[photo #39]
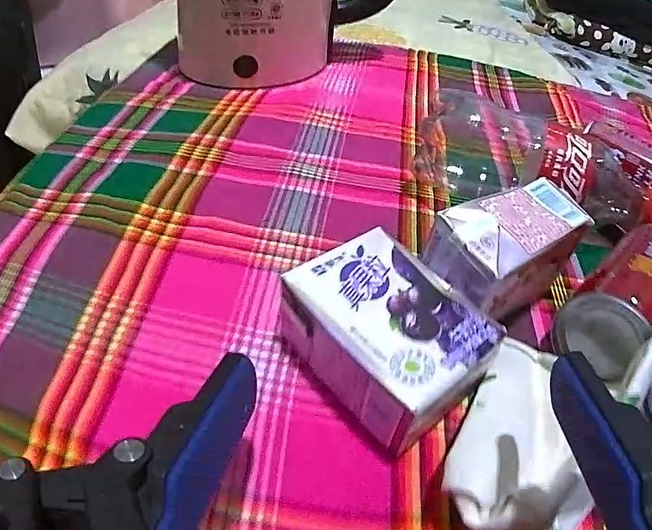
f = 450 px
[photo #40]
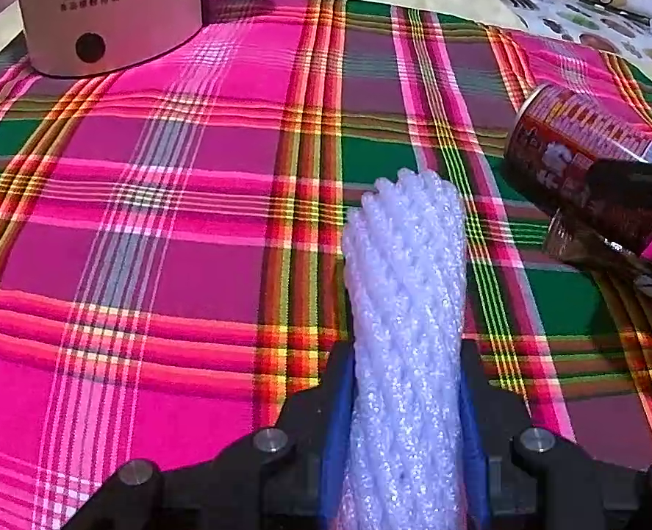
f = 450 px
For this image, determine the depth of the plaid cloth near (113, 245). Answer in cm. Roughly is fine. 16 cm.
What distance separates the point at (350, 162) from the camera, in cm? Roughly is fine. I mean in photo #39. 27 cm.
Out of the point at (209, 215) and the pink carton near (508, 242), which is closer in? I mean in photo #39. The pink carton near (508, 242).
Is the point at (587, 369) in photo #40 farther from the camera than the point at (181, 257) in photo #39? No.
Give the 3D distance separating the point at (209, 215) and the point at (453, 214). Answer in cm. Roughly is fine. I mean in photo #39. 13 cm.
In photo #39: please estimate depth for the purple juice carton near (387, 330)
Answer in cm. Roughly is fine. 15 cm.
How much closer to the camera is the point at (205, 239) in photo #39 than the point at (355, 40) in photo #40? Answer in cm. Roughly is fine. 7 cm.
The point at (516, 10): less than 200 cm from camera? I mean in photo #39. Yes.
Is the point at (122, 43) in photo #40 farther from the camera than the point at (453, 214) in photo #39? Yes.
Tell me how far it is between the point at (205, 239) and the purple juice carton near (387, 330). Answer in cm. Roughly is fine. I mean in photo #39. 11 cm.
